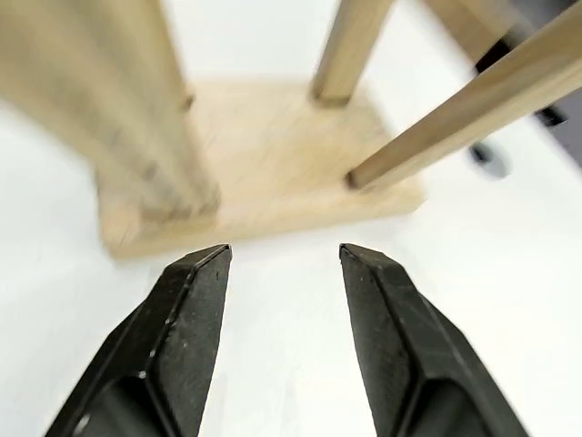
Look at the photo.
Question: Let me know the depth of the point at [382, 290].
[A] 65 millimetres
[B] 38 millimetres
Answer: [A]

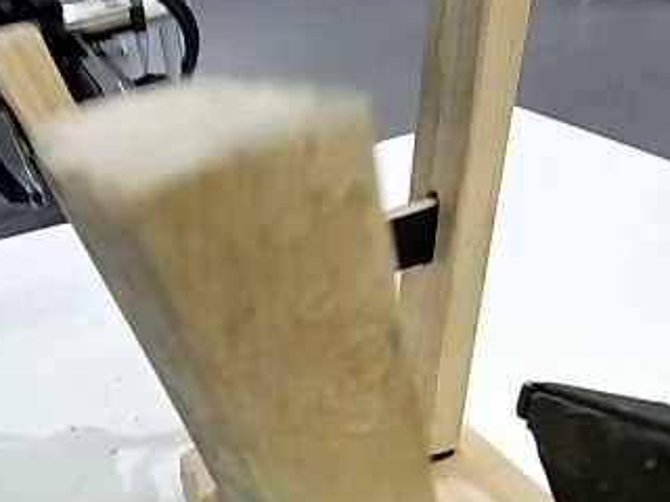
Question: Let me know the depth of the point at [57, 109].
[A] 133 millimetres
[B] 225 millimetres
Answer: [B]

